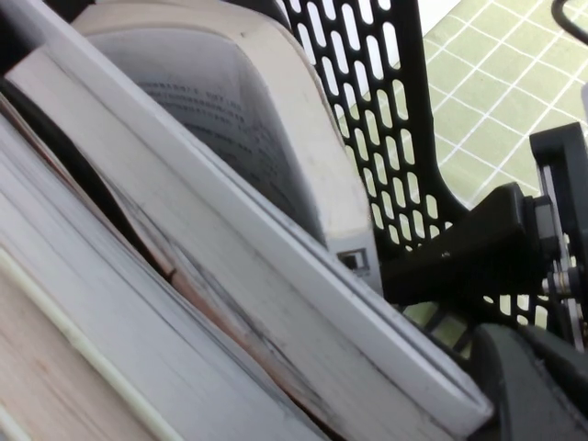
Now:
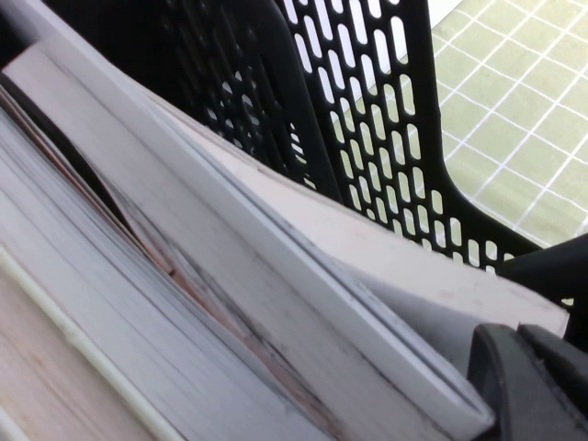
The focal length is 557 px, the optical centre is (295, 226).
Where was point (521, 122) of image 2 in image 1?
[515, 126]
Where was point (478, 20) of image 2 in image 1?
[471, 25]
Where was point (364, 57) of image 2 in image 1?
[357, 63]
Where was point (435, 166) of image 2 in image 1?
[428, 171]
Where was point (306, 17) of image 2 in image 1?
[299, 25]
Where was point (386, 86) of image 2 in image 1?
[379, 92]
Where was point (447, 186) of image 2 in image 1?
[441, 190]
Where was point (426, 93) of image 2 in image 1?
[419, 97]
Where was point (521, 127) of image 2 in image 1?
[516, 130]
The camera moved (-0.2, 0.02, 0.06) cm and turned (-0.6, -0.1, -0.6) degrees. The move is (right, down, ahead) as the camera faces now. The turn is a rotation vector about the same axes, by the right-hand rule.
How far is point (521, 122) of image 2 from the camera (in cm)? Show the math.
Same point in image 1: (515, 126)
Lens distortion: small
With the camera's turn undone = (515, 126) rotated by (0.6, 0.1, 0.6) degrees = (518, 122)
Parallax in x = 518 − 521 = -3 px, too small to triangulate
Estimated depth ≈ 53.5 cm
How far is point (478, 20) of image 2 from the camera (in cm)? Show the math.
Same point in image 1: (471, 25)
Lens distortion: small
With the camera's turn undone = (471, 25) rotated by (0.6, 0.1, 0.6) degrees = (475, 20)
Parallax in x = 475 − 478 = -3 px, too small to triangulate
Estimated depth ≈ 61.7 cm
